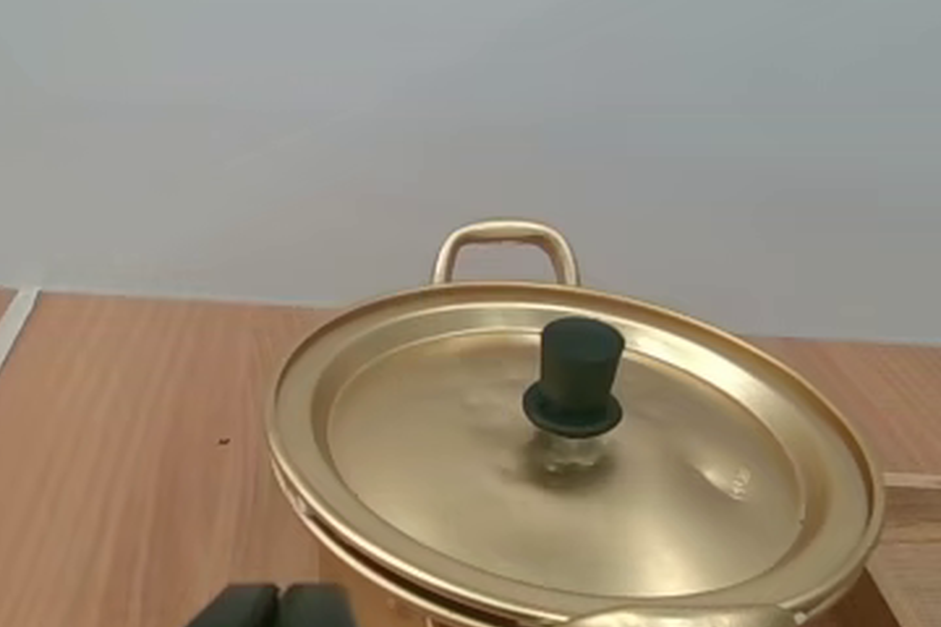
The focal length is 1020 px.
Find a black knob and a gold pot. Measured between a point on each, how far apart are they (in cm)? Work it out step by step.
Black knob: at (571, 403), depth ≈ 27.4 cm
Gold pot: at (581, 508), depth ≈ 25.3 cm
Gap in the image plane ≈ 2.5 cm
Depth gap = 27.4 - 25.3 = 2.1 cm
Total distance = √(gap in the image plane² + depth gap²) = √(2.5² + 2.1²) = 3.3 cm
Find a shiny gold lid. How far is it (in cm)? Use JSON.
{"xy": [727, 495], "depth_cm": 26.6}
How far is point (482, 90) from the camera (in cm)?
43.9
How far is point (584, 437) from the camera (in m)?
0.274
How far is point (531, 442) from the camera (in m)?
0.272
